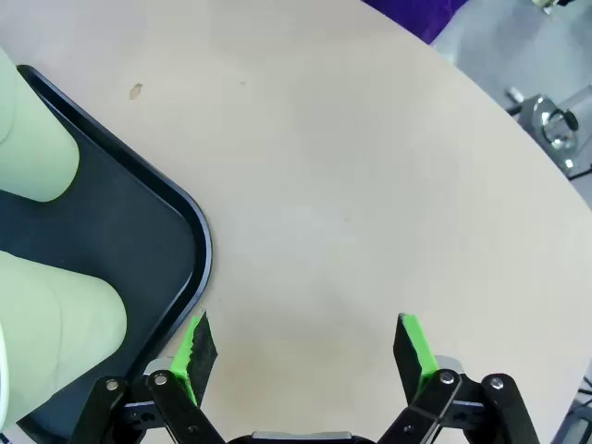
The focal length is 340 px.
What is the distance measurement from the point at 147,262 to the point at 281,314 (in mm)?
108

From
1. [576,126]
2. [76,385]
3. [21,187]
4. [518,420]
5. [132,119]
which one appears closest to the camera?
[518,420]

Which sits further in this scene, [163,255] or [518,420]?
[163,255]

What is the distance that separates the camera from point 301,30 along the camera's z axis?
11.17 inches

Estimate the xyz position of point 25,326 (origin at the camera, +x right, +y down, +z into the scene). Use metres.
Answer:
(-0.106, 0.036, 0.094)

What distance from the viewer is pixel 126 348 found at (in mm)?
219

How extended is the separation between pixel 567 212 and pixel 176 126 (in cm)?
41.2

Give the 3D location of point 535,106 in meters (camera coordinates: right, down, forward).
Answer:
(0.894, -0.475, 1.005)

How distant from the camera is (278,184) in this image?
25.8cm

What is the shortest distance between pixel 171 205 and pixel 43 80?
0.198 m

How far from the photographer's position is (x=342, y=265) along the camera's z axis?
0.837 ft

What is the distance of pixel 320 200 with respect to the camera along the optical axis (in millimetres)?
260

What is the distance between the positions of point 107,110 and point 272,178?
0.162 metres

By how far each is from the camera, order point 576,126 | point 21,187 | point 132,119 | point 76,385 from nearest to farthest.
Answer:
point 21,187
point 76,385
point 132,119
point 576,126

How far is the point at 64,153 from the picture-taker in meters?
0.209

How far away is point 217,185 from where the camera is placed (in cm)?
25.2

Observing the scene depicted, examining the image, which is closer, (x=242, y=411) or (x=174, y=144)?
(x=242, y=411)

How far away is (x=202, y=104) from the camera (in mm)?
260

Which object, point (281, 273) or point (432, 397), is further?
point (281, 273)

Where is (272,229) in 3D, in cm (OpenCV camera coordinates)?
(-2.2, -0.1, 25.2)

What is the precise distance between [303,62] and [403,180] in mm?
138

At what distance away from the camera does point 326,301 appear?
0.250 meters

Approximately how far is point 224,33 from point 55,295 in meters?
0.263
